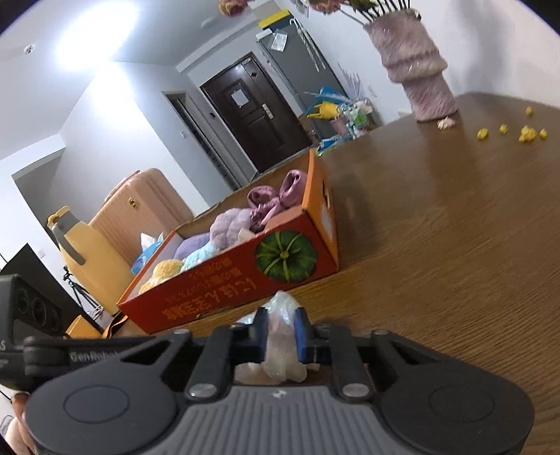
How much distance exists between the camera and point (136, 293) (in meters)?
0.370

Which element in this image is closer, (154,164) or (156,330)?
(156,330)

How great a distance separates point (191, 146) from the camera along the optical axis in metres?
3.014

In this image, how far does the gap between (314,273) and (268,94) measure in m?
4.555

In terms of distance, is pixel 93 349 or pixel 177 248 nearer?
pixel 93 349

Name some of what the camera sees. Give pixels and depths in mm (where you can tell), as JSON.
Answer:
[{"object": "fuzzy pink vase", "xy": [415, 70], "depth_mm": 349}, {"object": "orange cardboard box", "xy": [224, 284], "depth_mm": 264}, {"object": "wooden table", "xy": [438, 245], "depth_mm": 190}, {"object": "crumpled clear plastic bag", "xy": [282, 354]}]

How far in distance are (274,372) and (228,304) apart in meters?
0.167

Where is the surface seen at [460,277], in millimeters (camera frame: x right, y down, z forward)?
(128, 18, 154)

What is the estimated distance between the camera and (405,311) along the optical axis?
165 millimetres

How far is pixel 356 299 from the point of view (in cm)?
20.1

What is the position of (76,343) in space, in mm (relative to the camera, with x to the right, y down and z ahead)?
(-98, 43, 91)

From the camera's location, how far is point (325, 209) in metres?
0.274

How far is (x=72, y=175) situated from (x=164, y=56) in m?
2.187

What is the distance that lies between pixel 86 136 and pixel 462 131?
12.070ft

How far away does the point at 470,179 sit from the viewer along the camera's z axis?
0.221m

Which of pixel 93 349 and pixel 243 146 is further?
pixel 243 146

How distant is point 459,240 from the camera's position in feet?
0.587

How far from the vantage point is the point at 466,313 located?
132 mm
